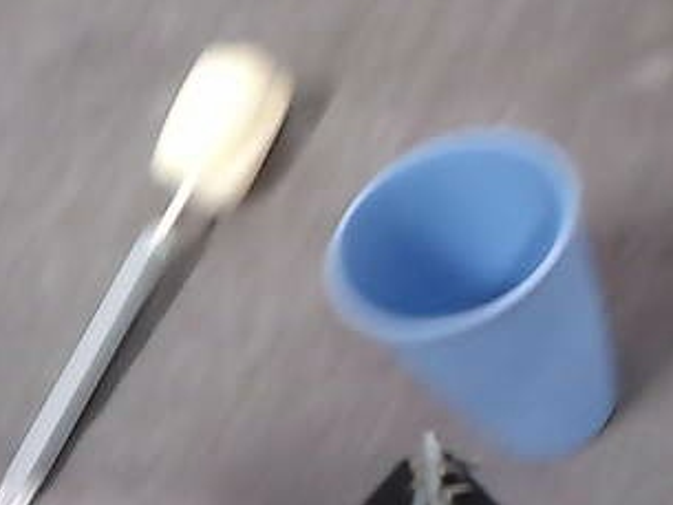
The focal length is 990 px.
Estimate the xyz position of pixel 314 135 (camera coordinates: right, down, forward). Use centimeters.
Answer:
(-1.2, -6.5, 55.5)

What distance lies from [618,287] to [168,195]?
0.914 ft

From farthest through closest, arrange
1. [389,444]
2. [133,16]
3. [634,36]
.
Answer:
[133,16] → [634,36] → [389,444]

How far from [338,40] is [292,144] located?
0.083 meters

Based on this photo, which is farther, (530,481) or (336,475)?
(336,475)

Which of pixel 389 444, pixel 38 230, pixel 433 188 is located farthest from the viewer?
pixel 38 230

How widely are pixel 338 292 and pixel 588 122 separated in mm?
209

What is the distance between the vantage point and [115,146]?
2.073 feet

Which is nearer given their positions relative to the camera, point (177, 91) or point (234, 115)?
point (234, 115)

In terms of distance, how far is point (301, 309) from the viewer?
47.5 centimetres

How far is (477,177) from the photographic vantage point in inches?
13.50

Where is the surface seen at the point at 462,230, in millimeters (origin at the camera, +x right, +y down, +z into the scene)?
(46, -8, 364)

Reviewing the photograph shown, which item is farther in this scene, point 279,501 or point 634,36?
point 634,36

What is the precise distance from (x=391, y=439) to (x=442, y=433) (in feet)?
0.074

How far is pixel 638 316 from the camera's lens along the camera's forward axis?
387mm

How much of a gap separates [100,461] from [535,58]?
0.961 feet

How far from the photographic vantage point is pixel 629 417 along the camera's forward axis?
0.362 meters

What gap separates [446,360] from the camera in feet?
0.986

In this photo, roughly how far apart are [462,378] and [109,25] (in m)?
0.512

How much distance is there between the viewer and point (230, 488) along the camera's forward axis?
16.75 inches

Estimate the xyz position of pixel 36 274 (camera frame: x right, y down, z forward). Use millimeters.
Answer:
(-168, 13, 582)

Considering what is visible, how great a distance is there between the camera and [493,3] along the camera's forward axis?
557 mm

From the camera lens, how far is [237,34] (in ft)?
2.146
